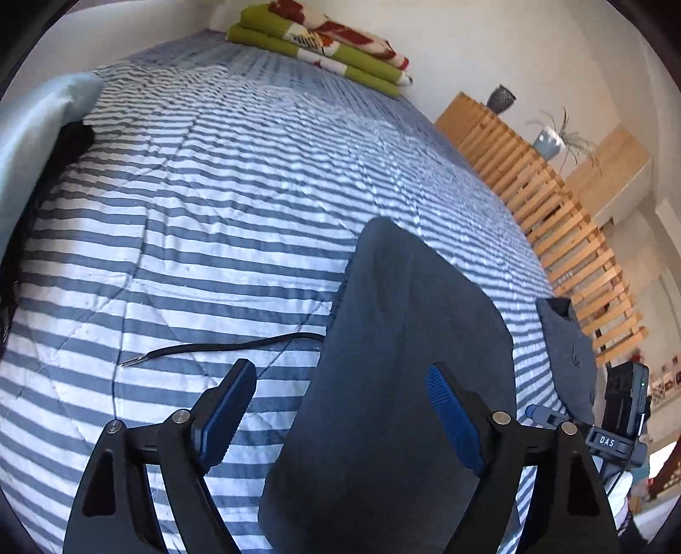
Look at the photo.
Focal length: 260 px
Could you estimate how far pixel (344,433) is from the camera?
Around 15.7 cm
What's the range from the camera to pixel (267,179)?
Around 29.9 cm
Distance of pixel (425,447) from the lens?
Around 17.4 cm
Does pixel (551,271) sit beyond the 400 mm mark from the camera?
Yes
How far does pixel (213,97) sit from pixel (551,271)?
Around 115.8 cm
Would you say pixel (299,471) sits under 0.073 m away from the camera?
No
